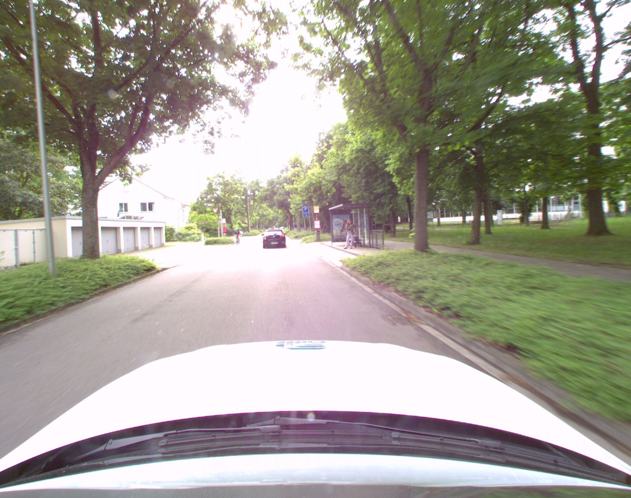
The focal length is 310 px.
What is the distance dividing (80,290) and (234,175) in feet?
214

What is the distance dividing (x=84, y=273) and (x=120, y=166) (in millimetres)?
5187

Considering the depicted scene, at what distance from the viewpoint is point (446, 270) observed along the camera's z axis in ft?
19.5

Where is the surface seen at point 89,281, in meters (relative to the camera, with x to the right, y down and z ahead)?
(-6.01, 0.85, 7.84)

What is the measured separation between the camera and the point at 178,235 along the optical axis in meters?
40.4

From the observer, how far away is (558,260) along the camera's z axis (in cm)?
885

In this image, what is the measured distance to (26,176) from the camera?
981 inches

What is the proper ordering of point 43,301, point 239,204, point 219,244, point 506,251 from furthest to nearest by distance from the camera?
point 239,204 → point 219,244 → point 506,251 → point 43,301

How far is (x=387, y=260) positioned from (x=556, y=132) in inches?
294

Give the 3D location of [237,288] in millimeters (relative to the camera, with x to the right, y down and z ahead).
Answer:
(-1994, 975, 7752)

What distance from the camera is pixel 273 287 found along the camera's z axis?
782cm

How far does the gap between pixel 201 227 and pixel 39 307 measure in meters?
59.3

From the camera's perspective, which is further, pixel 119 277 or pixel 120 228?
pixel 120 228

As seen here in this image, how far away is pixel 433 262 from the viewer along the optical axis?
7.22 meters

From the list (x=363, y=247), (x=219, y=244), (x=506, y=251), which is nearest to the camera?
(x=506, y=251)

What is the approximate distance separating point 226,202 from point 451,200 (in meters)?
22.6

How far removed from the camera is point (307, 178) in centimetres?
3133

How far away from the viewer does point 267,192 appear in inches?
2006

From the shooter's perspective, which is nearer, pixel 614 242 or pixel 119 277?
pixel 119 277

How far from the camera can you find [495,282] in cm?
512

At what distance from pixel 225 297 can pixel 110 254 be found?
26.2 ft

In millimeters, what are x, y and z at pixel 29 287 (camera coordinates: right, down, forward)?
(-6126, 816, 6258)

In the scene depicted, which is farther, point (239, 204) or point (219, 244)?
point (239, 204)
